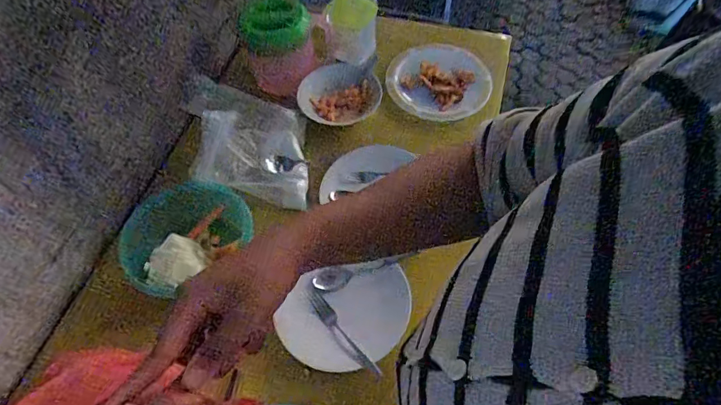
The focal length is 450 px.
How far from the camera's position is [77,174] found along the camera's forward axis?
2.210 ft

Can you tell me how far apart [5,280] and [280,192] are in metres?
0.378

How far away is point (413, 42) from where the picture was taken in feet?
3.199

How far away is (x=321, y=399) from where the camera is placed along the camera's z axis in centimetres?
61.7

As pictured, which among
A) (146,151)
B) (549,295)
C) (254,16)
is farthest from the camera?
(254,16)

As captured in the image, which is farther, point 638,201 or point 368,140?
point 368,140

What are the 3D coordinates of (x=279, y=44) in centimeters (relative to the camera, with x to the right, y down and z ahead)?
(-15.0, -29.7, 86.8)

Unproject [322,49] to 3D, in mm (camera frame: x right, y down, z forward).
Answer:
(-77, -321, 960)

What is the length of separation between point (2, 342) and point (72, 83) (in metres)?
0.349

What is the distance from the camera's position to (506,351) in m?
0.241

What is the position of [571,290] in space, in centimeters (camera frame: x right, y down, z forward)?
(10.9, 4.6, 22.5)

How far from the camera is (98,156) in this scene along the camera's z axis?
69.4cm

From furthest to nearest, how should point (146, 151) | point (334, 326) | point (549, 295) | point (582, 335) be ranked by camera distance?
point (146, 151) > point (334, 326) > point (549, 295) > point (582, 335)

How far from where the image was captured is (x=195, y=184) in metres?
0.757

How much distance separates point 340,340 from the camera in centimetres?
64.8

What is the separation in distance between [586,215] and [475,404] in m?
0.121

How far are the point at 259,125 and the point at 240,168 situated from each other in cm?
8.6

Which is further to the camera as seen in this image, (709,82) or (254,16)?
(254,16)

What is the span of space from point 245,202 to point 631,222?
2.132ft

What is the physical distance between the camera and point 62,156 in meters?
0.661

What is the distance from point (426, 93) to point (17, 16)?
24.58 inches

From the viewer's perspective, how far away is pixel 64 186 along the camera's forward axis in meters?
0.660

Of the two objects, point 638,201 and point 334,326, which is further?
point 334,326
